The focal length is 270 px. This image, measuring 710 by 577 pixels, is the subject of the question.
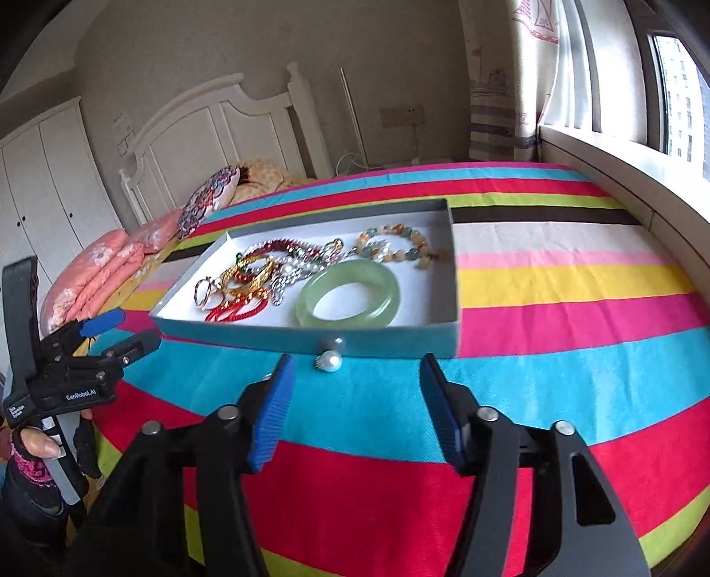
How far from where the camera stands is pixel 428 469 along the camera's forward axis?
111 millimetres

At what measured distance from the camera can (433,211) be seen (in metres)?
0.27

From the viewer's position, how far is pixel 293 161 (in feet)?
3.70

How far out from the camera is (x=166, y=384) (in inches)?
7.63

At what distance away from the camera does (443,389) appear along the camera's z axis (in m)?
0.09

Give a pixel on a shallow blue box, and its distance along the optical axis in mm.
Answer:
(266, 340), 186 mm

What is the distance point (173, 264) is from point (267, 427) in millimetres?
469

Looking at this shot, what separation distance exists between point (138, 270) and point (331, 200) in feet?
3.84

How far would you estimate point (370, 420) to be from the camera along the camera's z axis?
0.461ft

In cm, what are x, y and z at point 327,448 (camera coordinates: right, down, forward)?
(-1.6, 8.4, 13.2)

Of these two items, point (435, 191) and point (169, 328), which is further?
point (435, 191)

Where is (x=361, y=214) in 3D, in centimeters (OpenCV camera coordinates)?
(0.5, -8.7, 29.0)

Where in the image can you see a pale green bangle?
(349, 294)

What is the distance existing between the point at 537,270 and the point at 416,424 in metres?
0.16

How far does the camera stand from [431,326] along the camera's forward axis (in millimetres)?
140

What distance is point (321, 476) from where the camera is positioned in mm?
120

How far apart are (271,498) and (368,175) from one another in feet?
1.67

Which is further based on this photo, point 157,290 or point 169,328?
point 157,290

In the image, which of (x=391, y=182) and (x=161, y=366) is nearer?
(x=161, y=366)
